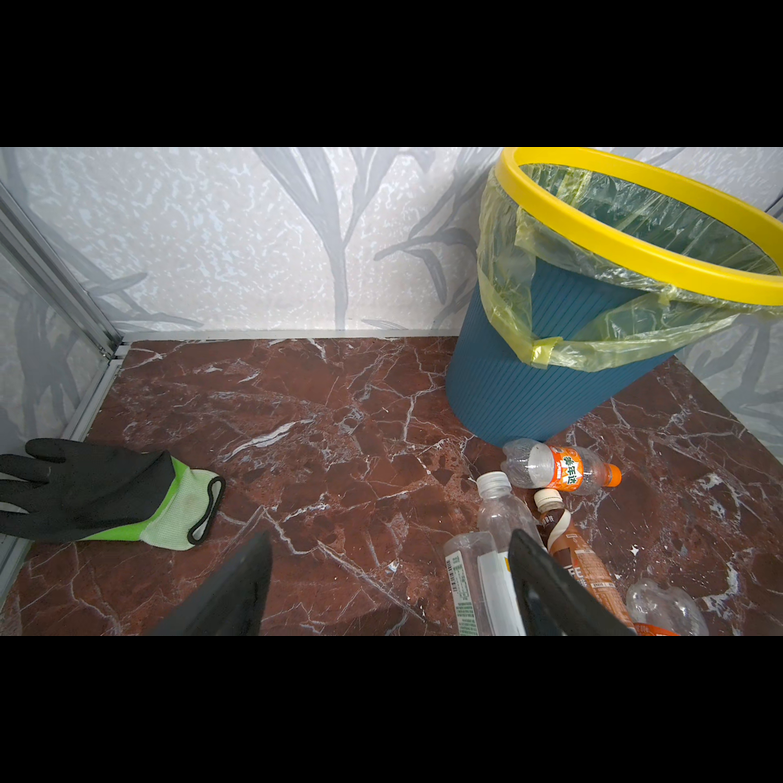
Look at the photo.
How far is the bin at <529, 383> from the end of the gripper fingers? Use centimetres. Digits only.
28.0
